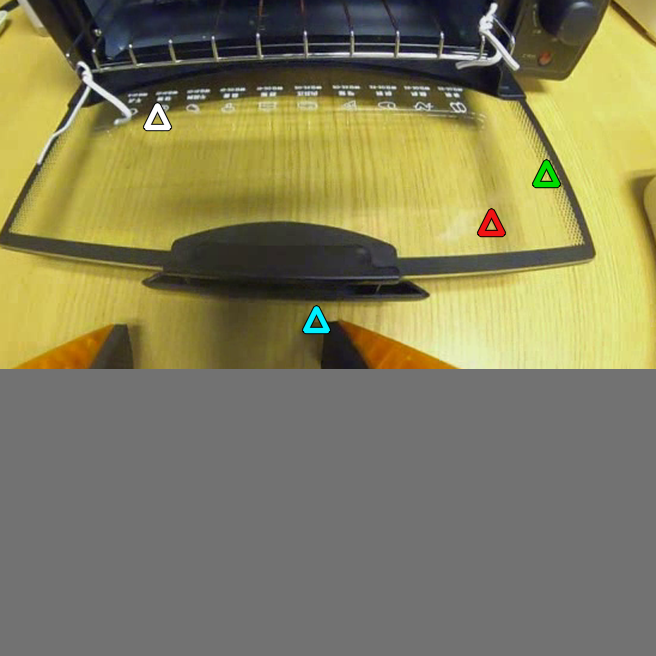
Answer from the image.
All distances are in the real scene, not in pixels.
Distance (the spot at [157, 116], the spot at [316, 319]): 6.6 inches.
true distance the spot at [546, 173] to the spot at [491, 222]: 2.3 inches.
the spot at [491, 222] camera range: 7.4 inches.
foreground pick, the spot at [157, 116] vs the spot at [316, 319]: The spot at [316, 319].
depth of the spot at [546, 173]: 8.2 inches.
